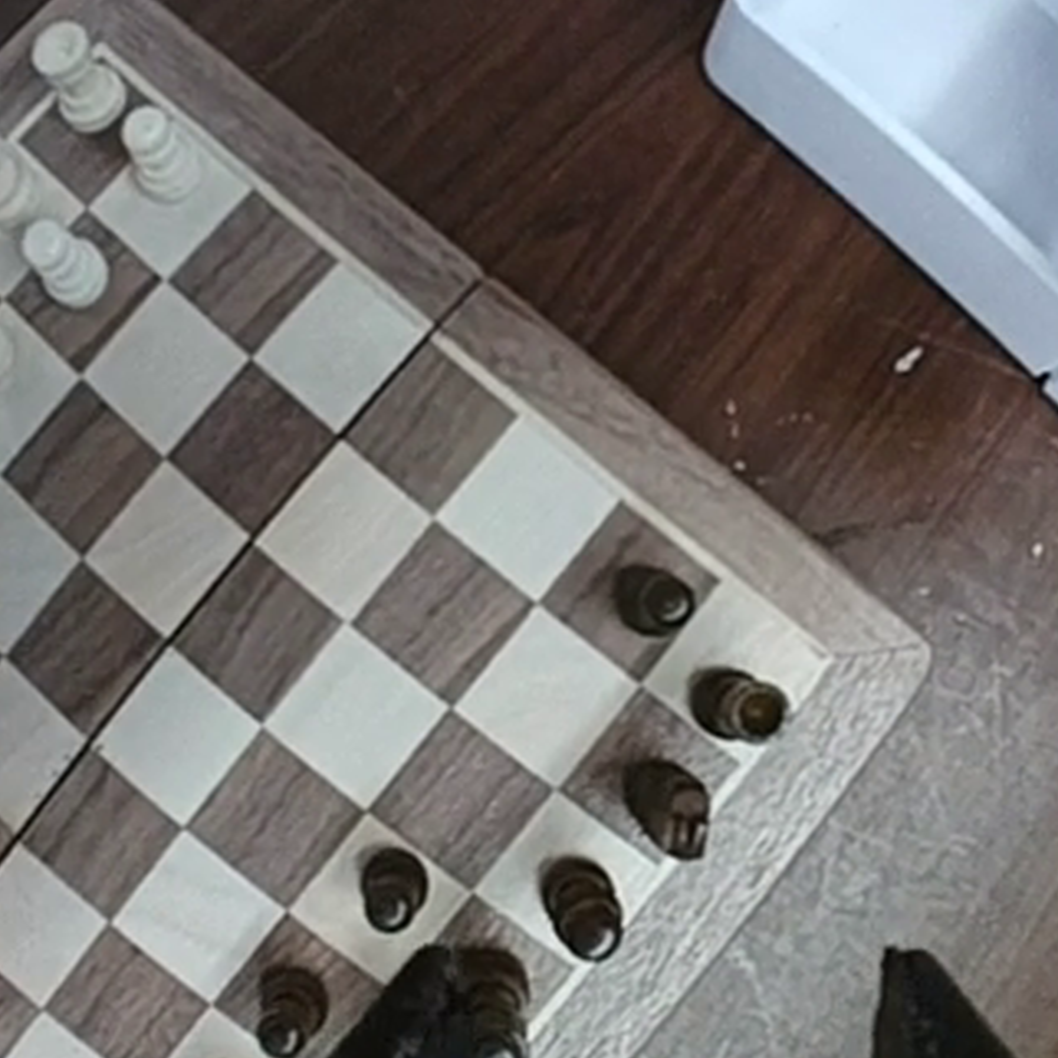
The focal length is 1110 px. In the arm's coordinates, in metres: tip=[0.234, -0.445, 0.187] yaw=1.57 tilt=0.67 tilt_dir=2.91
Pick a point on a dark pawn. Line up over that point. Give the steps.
Dark pawn: pixel (579, 898)
Where the gripper would land: (553, 813)
Gap right in the image ≈ 0.003 m
Gap up in the image ≈ -0.014 m
Image right, in the arm's axes = (cos(yaw), sin(yaw)) = (cos(1.57), sin(1.57)) = (0.001, 1.000)
Image up, in the arm's axes = (-sin(yaw), cos(yaw)) = (-1.000, 0.001)
Move = gap right × image right + gap up × image up = 0.003 × (0.001, 1.000) + (-0.014) × (-1.000, 0.001) = (0.014, 0.003) m
Goal = tip + move = (0.234, -0.445) + (0.014, 0.003) = (0.248, -0.442) m
Length of the move = √(0.014² + 0.003²) = 0.014 m
Lined up to begin with (within 0.02 m)? 0.014 < 0.02, so yes
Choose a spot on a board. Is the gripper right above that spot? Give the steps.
Board: pixel (251, 612)
Where the gripper would land: (553, 813)
Gap right in the image ≈ -0.069 m
Gap up in the image ≈ 0.043 m
Image right, in the arm's axes = (cos(yaw), sin(yaw)) = (cos(1.57), sin(1.57)) = (0.001, 1.000)
Image up, in the arm's axes = (-sin(yaw), cos(yaw)) = (-1.000, 0.001)
Move = gap right × image right + gap up × image up = -0.069 × (0.001, 1.000) + 0.043 × (-1.000, 0.001) = (-0.043, -0.069) m
Goal = tip + move = (0.234, -0.445) + (-0.043, -0.069) = (0.191, -0.514) m
Length of the move = √((-0.043)² + (-0.069)²) = 0.081 m
Lined up (within 0.02 m)? 0.081 ≥ 0.02, so no
